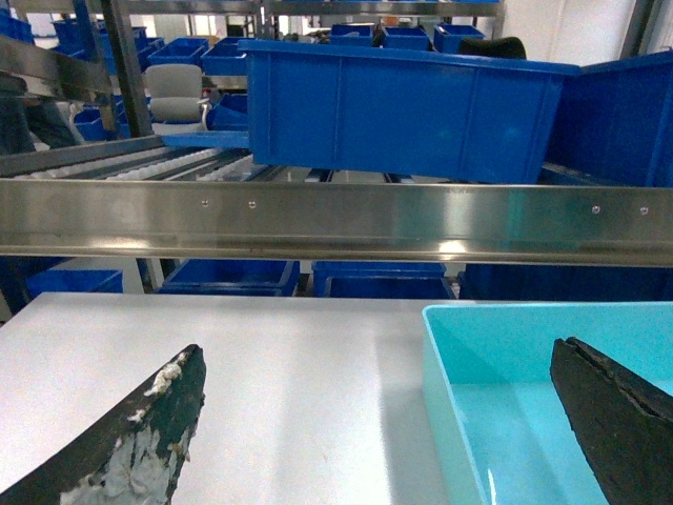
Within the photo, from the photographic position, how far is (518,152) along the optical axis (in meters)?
0.623

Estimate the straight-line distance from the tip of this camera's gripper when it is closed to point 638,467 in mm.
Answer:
53

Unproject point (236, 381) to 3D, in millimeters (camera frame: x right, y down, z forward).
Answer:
(-120, 131, 468)

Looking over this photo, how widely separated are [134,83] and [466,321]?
3.756 feet

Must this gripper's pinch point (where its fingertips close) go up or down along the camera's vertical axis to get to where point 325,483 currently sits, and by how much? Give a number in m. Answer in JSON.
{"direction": "down", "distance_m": 0.166}

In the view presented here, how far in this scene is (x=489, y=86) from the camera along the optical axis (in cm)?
58.6

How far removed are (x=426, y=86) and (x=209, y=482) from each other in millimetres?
543

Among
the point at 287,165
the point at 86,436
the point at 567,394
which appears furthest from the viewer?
the point at 287,165

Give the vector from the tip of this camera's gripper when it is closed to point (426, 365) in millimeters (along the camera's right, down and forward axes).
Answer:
(69, 75, 303)

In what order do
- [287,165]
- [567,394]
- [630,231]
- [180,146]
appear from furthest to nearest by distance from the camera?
1. [180,146]
2. [287,165]
3. [630,231]
4. [567,394]

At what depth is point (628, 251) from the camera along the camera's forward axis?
0.530 metres

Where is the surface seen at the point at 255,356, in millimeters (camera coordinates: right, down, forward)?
(-106, 111, 505)

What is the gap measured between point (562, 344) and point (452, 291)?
1.100 m

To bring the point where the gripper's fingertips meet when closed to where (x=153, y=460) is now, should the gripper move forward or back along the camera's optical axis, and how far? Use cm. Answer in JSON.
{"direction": "back", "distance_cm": 2.3}

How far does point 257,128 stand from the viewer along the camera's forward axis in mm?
624

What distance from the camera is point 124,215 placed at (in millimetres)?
521

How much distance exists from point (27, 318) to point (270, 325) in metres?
0.334

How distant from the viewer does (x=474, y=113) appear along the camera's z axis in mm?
602

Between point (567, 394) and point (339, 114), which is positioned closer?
point (567, 394)

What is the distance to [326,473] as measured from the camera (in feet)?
1.210

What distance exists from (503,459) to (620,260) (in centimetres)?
31.8

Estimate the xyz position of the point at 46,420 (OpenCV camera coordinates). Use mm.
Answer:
(-296, 157, 421)

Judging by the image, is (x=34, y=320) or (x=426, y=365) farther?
(x=34, y=320)

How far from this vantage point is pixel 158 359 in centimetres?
50.0

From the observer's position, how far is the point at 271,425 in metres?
0.415

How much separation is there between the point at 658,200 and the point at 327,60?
457 millimetres

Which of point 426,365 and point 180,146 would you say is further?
point 180,146
